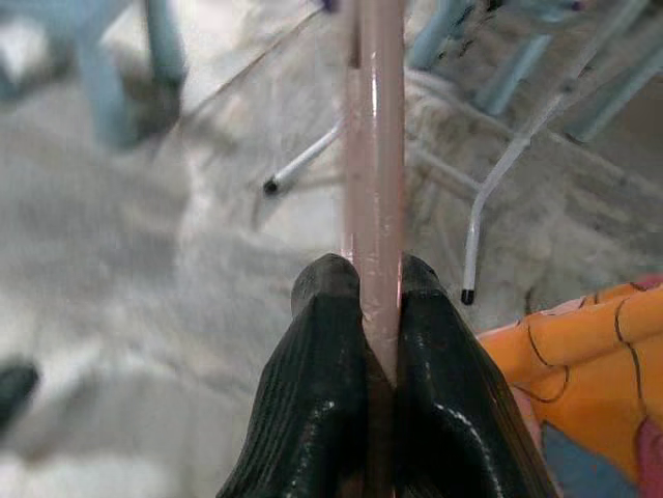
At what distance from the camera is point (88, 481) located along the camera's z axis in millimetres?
615

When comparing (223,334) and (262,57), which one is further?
(262,57)

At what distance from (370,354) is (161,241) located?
2.679 feet

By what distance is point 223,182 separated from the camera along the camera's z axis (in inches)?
35.36

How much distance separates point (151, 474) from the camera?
2.104 feet

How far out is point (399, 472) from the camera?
0.064 metres

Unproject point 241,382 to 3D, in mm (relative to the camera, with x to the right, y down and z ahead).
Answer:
(-160, 240, 735)

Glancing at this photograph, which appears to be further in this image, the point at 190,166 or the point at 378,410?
the point at 190,166

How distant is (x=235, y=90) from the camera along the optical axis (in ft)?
3.394

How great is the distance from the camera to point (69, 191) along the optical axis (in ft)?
2.685

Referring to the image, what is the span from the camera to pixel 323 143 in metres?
0.915

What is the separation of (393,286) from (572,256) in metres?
1.116

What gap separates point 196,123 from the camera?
3.138ft

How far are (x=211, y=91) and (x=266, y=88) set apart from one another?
13.7 cm

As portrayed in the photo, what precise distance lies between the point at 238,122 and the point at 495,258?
673 mm

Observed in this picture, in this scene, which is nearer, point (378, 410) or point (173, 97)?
point (378, 410)

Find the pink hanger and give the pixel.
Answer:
[375, 156]

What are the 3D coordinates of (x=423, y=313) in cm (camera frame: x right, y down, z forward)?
(1.4, 1.1, 6.6)
